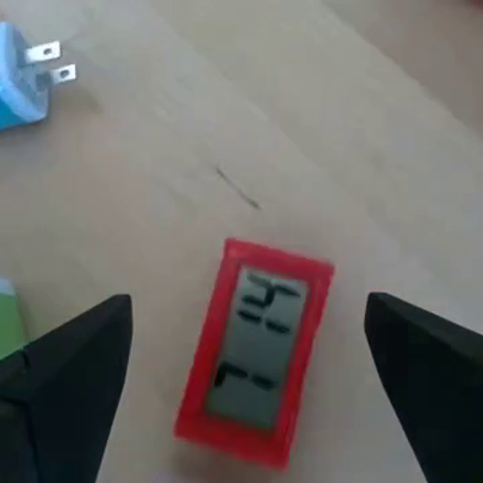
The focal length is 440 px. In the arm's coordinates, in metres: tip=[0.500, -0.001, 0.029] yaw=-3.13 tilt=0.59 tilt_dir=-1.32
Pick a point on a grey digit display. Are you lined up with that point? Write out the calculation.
Grey digit display: at (270, 297)
Going straight down, the gripper lands at: (261, 317)
Offset right in the image ≈ 0.003 m
Offset up in the image ≈ 0.006 m
Image right, in the arm's axes = (cos(yaw), sin(yaw)) = (cos(-3.13), sin(-3.13)) = (-1.000, -0.012)
Image up, in the arm's axes = (-sin(yaw), cos(yaw)) = (0.012, -1.000)
Move = offset right × image right + offset up × image up = 0.003 × (-1.000, -0.012) + 0.006 × (0.012, -1.000) = (-0.003, -0.006) m
New position = tip + move = (0.500, -0.001) + (-0.003, -0.006) = (0.497, -0.007) m
Distance to move = √((-0.003)² + (-0.006)²) = 0.007 m
Lined up (within 0.02 m)? 0.007 < 0.02, so yes
